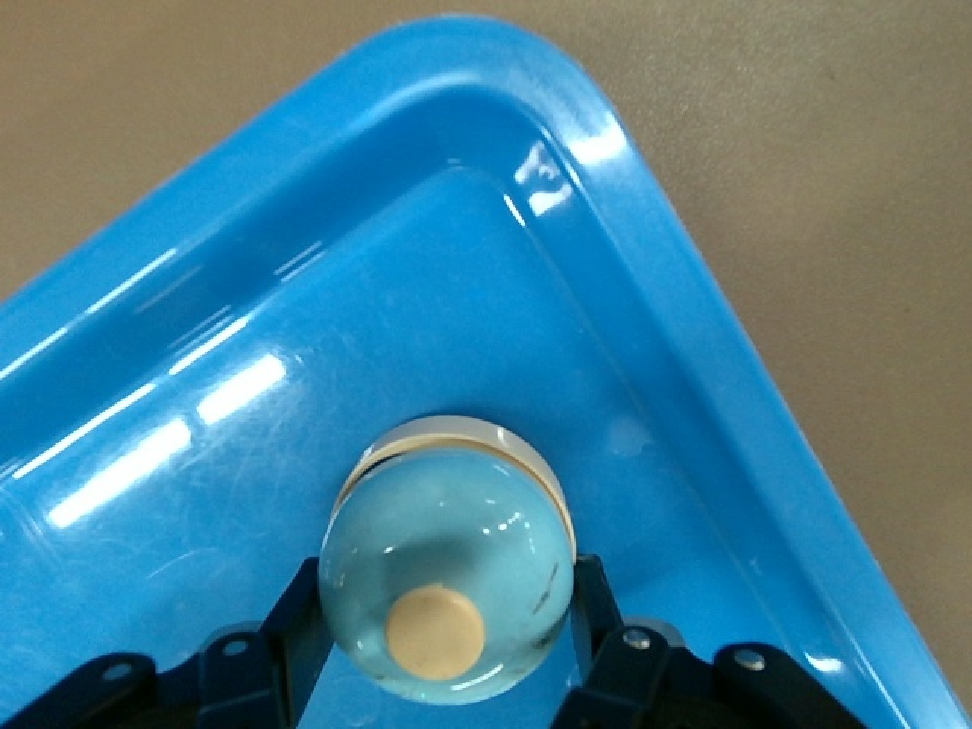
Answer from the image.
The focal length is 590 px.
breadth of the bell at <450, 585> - 5.6 cm
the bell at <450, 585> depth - 12.0 cm
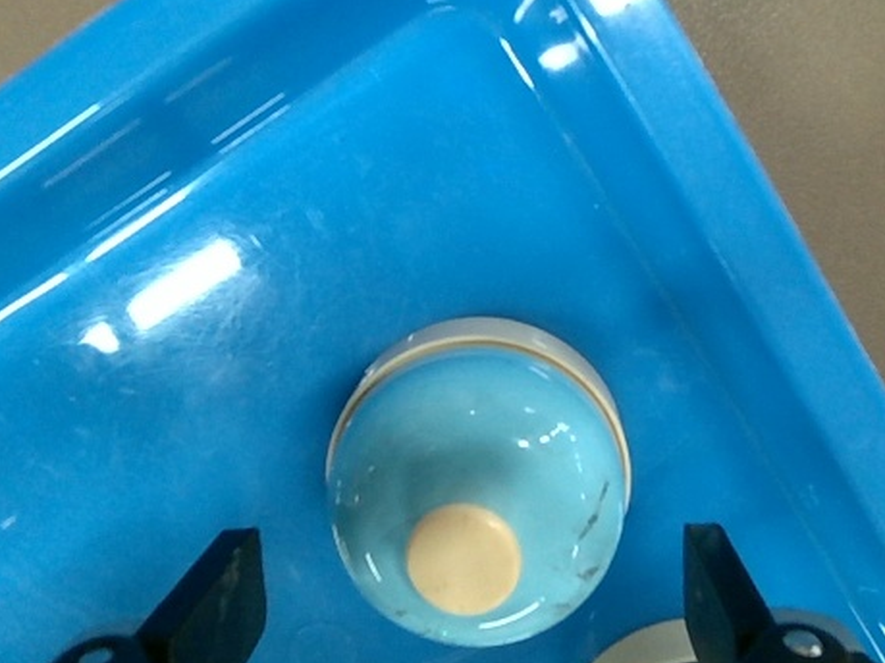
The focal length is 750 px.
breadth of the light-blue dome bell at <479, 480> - 6.0 cm
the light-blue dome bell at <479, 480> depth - 13.2 cm
